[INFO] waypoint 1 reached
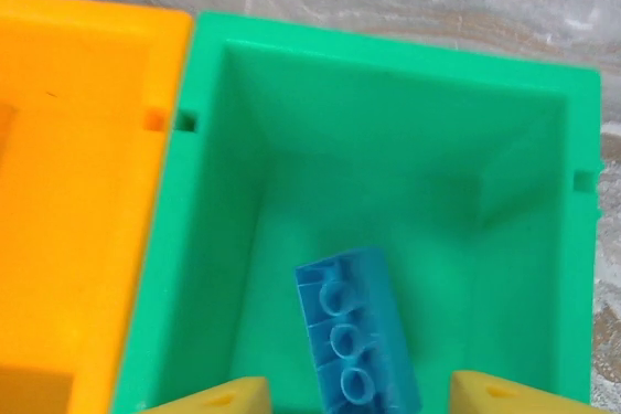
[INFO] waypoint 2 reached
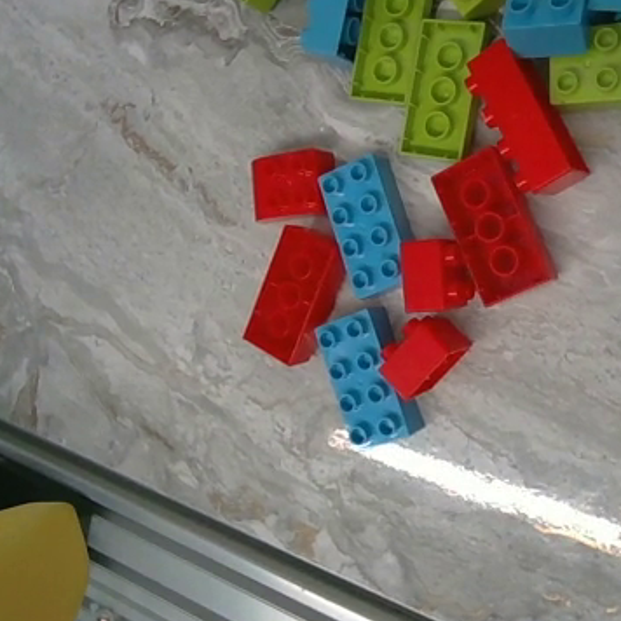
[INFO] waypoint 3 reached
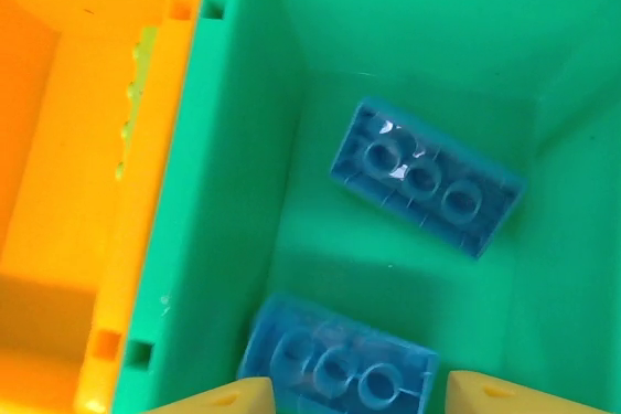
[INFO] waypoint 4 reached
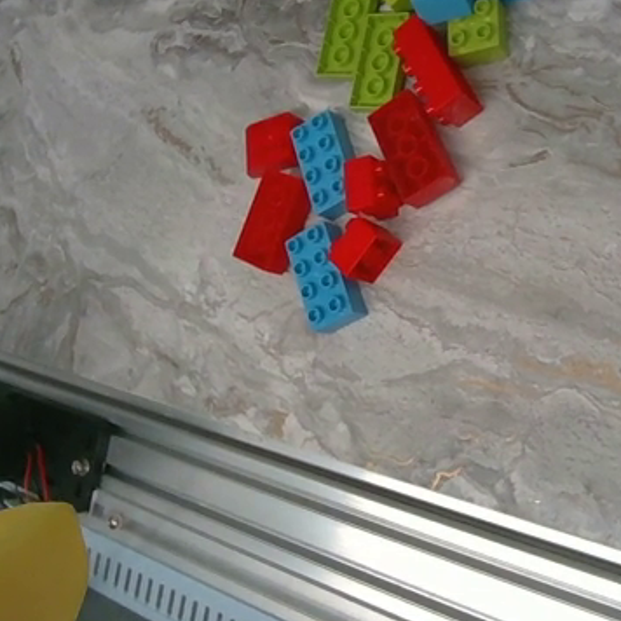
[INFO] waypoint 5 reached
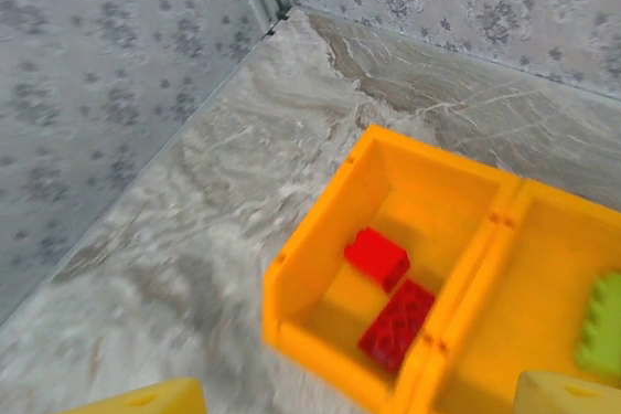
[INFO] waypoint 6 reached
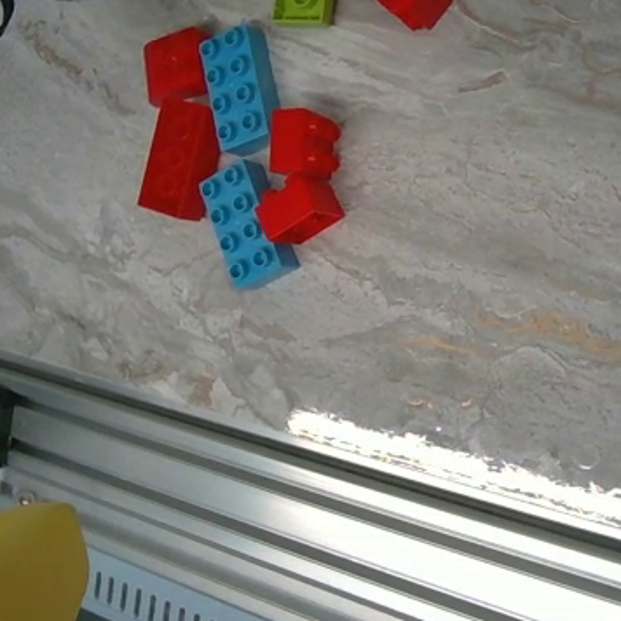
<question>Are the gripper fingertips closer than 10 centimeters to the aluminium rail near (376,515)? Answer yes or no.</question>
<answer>No</answer>
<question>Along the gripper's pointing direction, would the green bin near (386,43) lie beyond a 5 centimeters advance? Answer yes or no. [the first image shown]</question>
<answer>Yes</answer>
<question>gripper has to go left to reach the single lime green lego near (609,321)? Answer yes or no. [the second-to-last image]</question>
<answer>No</answer>
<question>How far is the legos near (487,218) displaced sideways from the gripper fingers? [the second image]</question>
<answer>Right 3.3 centimeters</answer>
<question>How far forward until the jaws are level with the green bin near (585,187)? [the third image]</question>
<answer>4.2 centimeters</answer>
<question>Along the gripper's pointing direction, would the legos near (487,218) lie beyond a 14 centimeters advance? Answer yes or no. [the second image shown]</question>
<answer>Yes</answer>
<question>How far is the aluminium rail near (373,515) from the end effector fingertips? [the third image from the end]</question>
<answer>33.1 centimeters</answer>
